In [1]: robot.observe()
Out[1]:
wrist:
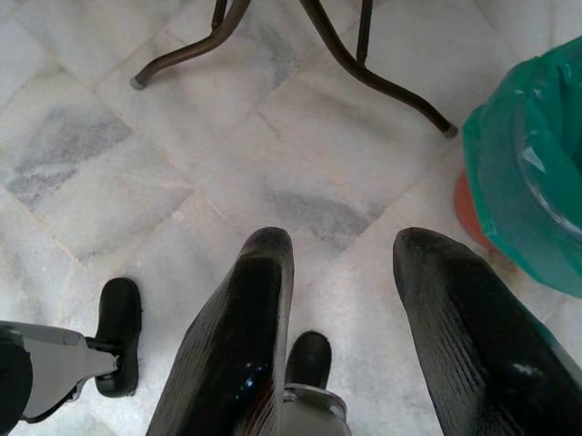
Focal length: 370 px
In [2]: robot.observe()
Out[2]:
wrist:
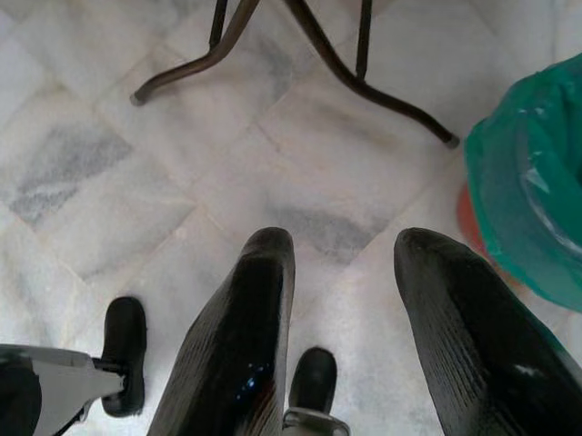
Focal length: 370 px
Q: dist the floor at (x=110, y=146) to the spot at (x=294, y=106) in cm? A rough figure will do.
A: about 38 centimetres
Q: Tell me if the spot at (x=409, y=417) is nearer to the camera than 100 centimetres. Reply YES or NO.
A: YES
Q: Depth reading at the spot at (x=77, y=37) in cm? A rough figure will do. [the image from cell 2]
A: about 81 centimetres
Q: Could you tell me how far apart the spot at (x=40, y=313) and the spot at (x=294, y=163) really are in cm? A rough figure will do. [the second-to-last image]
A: about 54 centimetres
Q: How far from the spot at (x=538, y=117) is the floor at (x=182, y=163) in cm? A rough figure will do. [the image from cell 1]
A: about 58 centimetres
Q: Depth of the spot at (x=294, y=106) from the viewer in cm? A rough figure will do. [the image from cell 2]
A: about 74 centimetres
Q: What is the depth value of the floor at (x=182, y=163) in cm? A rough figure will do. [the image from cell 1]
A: about 72 centimetres
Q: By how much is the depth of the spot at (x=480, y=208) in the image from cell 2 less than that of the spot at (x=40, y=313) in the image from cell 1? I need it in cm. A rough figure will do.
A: 19 centimetres
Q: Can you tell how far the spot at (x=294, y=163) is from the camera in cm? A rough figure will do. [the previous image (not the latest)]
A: about 71 centimetres
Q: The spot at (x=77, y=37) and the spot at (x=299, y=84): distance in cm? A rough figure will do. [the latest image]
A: about 51 centimetres
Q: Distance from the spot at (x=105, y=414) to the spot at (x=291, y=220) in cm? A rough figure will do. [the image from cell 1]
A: about 46 centimetres
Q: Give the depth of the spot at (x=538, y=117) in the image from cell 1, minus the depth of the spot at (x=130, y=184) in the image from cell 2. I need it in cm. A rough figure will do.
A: -31 centimetres
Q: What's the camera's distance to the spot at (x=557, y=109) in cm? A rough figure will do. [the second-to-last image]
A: about 42 centimetres
